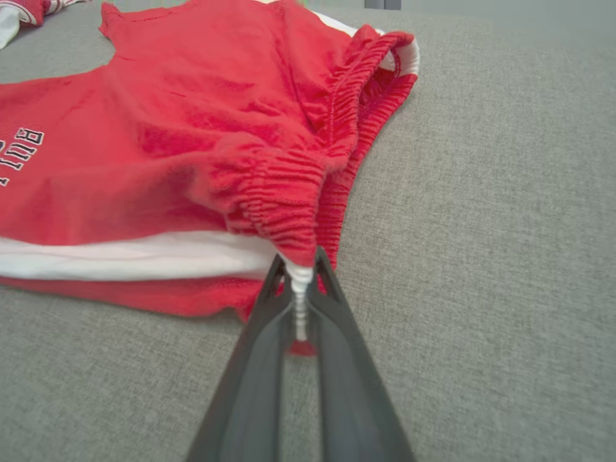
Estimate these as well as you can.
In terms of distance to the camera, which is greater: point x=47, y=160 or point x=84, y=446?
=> Probably point x=47, y=160.
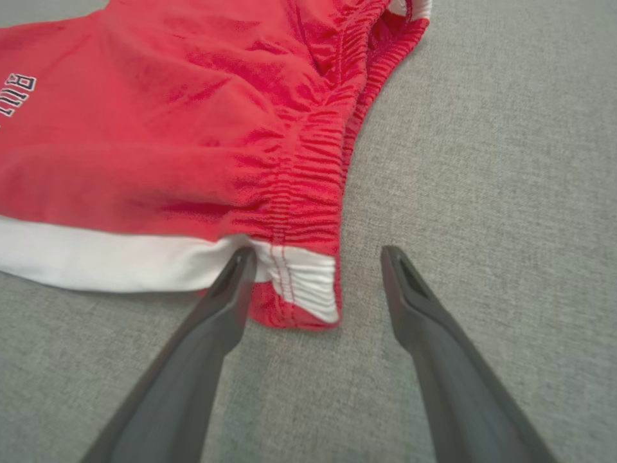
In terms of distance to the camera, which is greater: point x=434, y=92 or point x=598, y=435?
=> Probably point x=434, y=92.
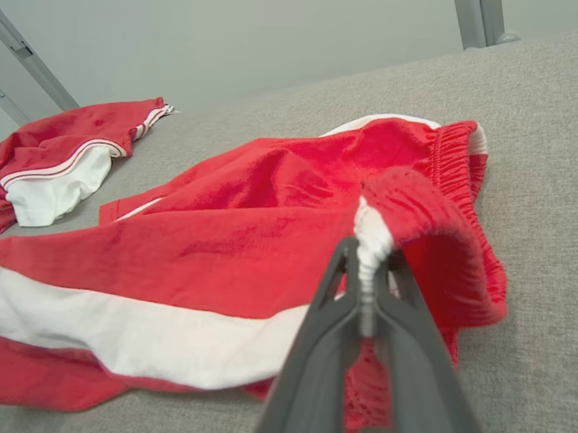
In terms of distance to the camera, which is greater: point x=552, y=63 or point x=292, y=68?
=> Probably point x=292, y=68.
